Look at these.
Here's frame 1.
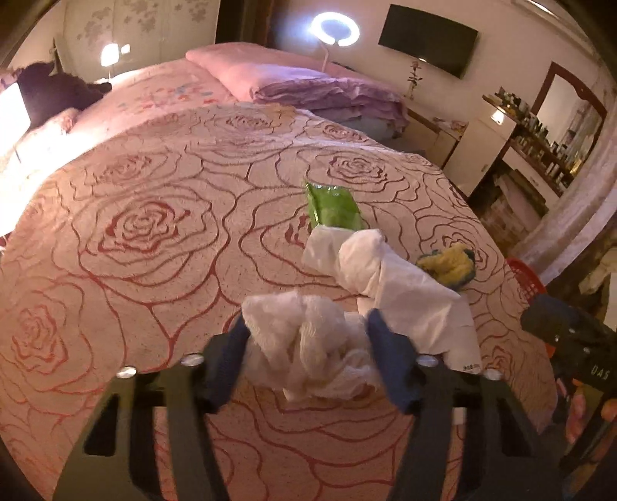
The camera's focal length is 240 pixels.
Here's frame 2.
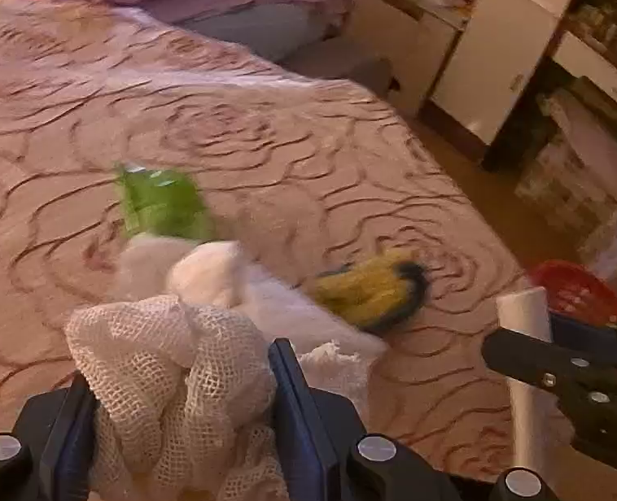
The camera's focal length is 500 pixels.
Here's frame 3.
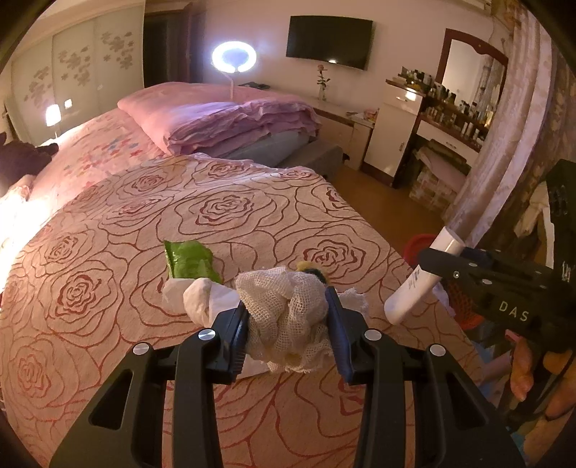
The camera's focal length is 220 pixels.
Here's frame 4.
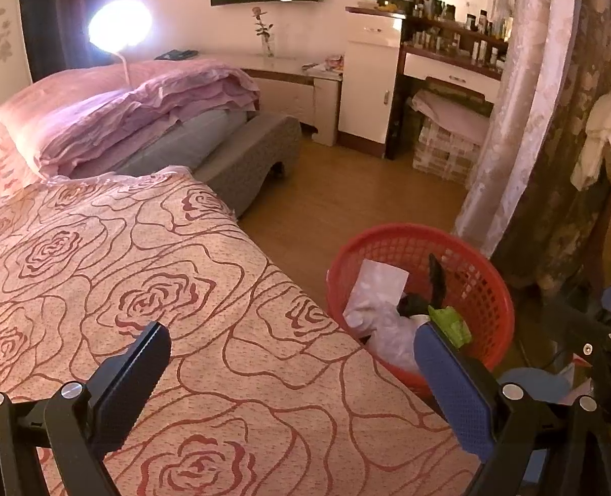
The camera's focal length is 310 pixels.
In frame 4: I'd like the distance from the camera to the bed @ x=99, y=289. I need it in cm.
22.0
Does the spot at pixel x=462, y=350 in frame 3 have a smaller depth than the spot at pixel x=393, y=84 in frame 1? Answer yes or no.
Yes
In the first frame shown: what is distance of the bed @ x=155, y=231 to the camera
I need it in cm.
15.3
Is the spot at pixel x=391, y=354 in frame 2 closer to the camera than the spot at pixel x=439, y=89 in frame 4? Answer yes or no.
Yes
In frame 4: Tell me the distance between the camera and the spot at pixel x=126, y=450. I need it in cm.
13.5
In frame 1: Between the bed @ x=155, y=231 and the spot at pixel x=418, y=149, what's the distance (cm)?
134.0
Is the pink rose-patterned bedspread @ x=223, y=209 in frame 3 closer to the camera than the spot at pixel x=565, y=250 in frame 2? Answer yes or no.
Yes
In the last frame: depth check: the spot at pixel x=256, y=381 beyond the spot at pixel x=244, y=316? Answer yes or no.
No
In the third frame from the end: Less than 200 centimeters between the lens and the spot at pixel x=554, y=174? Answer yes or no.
Yes
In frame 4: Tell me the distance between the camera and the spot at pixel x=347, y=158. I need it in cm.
162.6
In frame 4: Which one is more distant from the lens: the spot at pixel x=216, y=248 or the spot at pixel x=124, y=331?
spot at pixel x=216, y=248
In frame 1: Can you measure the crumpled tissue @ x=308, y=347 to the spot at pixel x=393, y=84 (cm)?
254.3
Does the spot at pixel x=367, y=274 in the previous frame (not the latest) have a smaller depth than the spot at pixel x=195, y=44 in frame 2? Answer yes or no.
Yes
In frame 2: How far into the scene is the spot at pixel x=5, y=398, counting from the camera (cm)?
15.4
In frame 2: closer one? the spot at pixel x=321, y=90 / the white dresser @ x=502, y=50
spot at pixel x=321, y=90
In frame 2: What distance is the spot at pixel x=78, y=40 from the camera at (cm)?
37.3
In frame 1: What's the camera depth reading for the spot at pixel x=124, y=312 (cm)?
11.4
